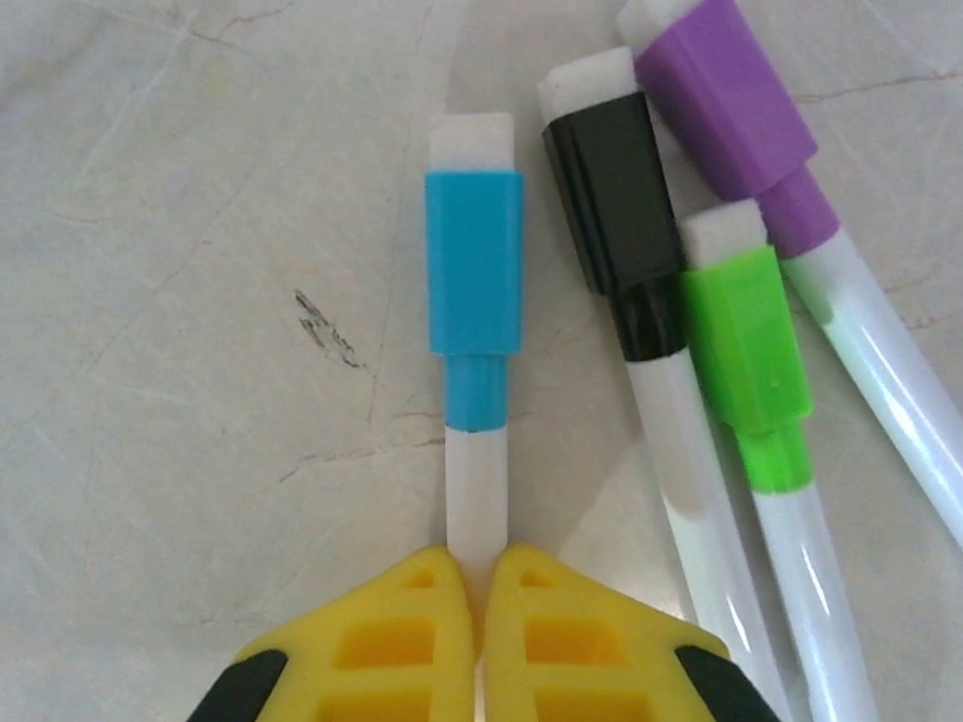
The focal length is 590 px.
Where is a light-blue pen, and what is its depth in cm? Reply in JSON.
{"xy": [476, 489], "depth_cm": 8.3}
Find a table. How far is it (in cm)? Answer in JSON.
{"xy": [181, 452], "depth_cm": 9.0}
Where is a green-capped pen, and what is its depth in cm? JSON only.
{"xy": [745, 361], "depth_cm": 8.0}
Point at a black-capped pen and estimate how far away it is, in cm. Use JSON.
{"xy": [610, 196], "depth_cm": 7.6}
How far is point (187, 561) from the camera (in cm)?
9.3
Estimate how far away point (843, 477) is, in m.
0.095
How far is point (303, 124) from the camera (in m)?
0.084
